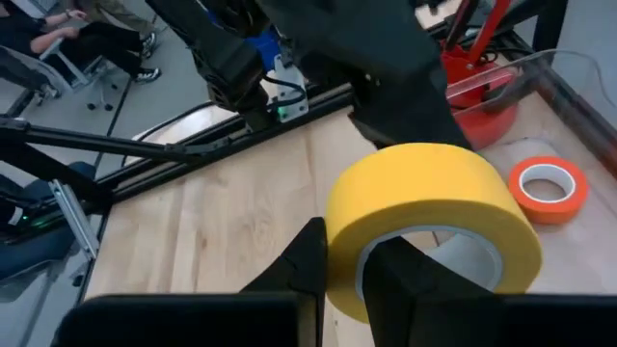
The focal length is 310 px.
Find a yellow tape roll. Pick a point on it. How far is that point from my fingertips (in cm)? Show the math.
Where the fingertips would meet: at (339, 228), depth ≈ 10.9 cm
Yellow tape roll: at (425, 187), depth ≈ 7.5 cm
Forward = object depth - fingertip depth = 7.5 - 10.9 = -3.4 cm
Right of the fingertips ≈ 1.8 cm
Down from the fingertips ≈ -1.6 cm
Distance = √(forward² + right² + down²) = √((-3.4)² + 1.8² + (-1.6)²) = 4.2 cm
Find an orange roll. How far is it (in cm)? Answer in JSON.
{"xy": [551, 169], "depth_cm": 30.5}
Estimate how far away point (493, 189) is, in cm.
7.9
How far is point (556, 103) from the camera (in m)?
0.345
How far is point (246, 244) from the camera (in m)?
0.431
